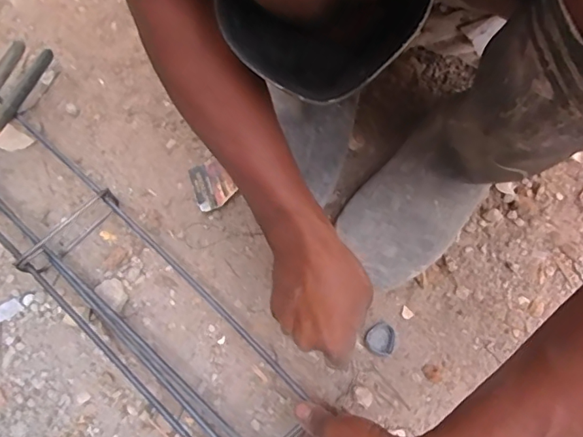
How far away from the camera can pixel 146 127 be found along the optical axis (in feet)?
1.949

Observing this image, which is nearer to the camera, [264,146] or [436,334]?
[264,146]

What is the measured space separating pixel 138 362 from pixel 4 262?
0.650 feet

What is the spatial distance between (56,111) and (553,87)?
569mm

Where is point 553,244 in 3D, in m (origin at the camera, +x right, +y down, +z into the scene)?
(0.299, 0.029, 0.532)

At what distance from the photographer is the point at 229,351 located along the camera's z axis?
519 millimetres

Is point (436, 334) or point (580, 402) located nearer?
point (580, 402)

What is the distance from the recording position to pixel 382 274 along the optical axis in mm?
485

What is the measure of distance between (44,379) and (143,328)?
116 mm

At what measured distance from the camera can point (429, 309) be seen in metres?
0.528

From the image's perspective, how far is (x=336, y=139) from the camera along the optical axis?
52.1cm

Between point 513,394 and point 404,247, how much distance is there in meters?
0.211

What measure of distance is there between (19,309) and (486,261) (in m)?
0.529

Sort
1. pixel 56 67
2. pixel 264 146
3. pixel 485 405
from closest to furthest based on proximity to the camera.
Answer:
pixel 485 405, pixel 264 146, pixel 56 67

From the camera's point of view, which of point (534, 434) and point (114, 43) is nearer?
point (534, 434)

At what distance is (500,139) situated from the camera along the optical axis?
0.312m

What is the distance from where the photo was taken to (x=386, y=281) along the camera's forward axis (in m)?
0.483

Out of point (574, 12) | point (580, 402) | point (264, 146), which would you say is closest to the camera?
point (574, 12)

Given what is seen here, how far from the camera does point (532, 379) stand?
0.291 metres

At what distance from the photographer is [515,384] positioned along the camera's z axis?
30.0cm

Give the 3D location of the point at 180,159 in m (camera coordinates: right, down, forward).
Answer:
(-0.136, -0.074, 0.580)

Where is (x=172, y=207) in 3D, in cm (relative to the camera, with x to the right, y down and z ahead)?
(-14.3, -1.4, 56.7)
